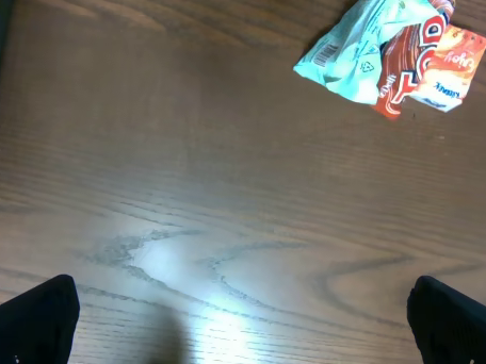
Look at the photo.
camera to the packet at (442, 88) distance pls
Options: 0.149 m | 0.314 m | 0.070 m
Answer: 0.314 m
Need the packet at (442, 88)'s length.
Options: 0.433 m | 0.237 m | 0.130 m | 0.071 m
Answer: 0.071 m
